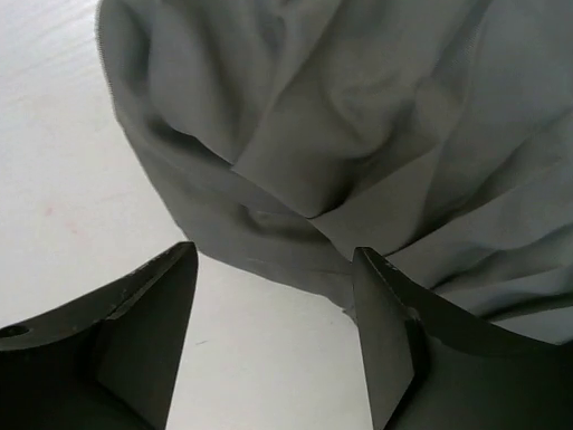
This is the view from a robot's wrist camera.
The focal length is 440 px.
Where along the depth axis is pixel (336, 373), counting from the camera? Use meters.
About 0.352 m.
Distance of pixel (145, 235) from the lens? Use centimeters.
About 30.7 cm.
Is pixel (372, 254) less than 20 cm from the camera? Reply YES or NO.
YES.
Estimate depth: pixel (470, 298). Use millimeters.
About 307 mm.
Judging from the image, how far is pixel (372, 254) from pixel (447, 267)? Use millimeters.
About 189 mm.
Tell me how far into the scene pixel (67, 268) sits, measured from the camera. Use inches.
About 12.3 in.
